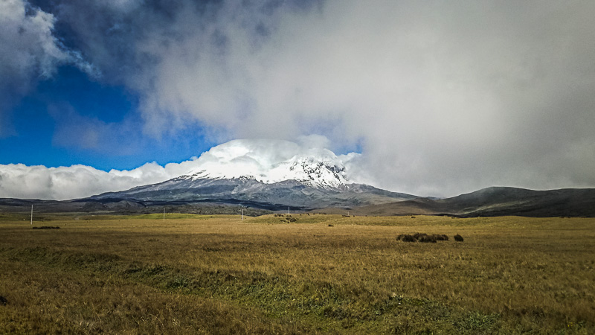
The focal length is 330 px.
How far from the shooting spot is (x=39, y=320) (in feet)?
36.9

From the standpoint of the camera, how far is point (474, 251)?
99.1 feet

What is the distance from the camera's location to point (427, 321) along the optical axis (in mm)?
12234

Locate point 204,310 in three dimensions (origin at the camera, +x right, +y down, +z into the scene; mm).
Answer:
(-3730, 5721, 13023)

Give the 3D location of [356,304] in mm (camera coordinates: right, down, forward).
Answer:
(2574, 5941, 14188)

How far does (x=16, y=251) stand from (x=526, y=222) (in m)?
85.8

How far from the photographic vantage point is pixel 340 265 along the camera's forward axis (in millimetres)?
23000

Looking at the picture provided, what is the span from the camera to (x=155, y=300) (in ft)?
46.8

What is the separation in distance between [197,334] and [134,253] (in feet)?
72.4

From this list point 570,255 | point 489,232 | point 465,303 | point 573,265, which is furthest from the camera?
point 489,232

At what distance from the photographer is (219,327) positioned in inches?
440

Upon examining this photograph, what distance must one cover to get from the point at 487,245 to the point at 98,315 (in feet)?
121

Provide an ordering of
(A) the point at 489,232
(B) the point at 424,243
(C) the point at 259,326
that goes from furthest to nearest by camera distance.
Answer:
(A) the point at 489,232 → (B) the point at 424,243 → (C) the point at 259,326

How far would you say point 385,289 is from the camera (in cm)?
1588

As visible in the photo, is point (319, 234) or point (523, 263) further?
point (319, 234)

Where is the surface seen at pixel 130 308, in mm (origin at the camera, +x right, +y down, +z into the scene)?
(-6728, 5679, 13133)

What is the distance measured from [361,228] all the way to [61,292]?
219ft

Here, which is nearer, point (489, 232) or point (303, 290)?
point (303, 290)

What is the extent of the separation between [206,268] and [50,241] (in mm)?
31607

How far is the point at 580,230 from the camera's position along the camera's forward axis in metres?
50.8

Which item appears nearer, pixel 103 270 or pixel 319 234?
pixel 103 270

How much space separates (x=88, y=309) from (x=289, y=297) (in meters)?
8.51

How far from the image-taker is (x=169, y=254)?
2939 centimetres
